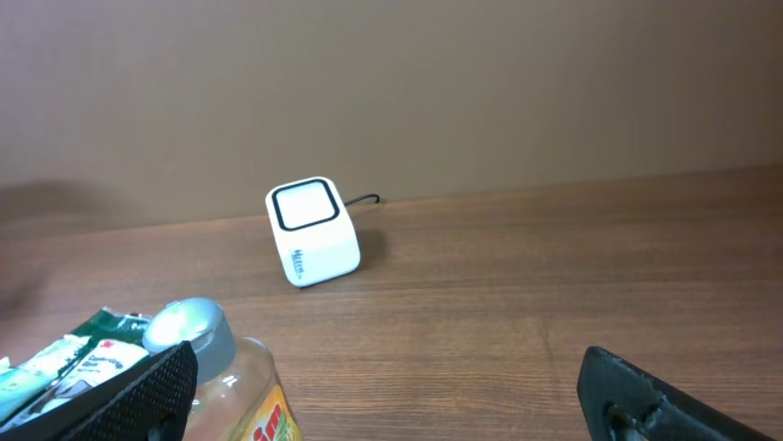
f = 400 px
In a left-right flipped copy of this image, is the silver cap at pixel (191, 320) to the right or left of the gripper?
right

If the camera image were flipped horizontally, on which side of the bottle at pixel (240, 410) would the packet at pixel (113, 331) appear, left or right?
right

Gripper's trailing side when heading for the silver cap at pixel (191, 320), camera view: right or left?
right

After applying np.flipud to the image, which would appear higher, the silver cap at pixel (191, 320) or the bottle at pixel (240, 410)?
the bottle

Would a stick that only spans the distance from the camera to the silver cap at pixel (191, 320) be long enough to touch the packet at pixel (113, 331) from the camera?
no

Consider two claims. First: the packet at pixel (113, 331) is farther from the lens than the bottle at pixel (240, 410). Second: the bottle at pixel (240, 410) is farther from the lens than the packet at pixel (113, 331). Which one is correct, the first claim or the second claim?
the first claim

